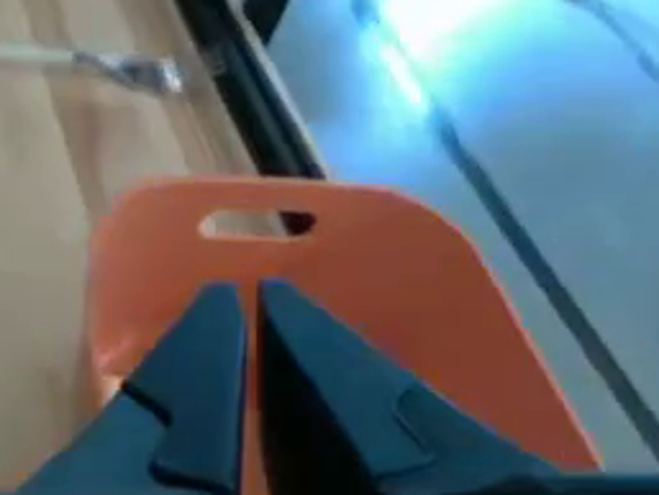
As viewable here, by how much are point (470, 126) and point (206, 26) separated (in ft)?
5.947

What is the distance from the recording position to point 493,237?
6.404 ft

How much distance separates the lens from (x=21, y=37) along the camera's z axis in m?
0.397

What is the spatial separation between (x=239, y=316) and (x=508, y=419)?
0.219 meters

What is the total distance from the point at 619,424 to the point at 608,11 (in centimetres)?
184.0

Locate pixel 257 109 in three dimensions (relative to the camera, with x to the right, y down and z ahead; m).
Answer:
(-0.038, -0.071, 0.427)

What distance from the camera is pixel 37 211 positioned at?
1.095 ft

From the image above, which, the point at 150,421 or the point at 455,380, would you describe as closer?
the point at 150,421

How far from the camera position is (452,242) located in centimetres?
31.4

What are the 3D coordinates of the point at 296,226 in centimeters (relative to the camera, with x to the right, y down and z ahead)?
(-1.4, -0.8, 31.7)

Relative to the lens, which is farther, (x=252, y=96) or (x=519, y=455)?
(x=252, y=96)

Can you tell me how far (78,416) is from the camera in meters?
0.288

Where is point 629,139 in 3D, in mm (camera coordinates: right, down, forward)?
(833, -314, 2555)

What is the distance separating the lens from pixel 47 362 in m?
0.295

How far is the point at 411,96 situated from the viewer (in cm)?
218.8

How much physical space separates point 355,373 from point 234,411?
0.014 metres

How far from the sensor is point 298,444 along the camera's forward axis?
0.081 m

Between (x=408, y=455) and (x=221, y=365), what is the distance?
0.070 ft

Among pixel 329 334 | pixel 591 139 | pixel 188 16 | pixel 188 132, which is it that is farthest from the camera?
pixel 591 139

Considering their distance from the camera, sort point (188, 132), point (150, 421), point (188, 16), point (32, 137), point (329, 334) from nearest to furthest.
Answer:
point (150, 421) → point (329, 334) → point (32, 137) → point (188, 132) → point (188, 16)

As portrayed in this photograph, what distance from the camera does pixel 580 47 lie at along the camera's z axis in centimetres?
283.3

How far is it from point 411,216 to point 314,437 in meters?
0.242

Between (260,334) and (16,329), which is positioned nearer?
(260,334)
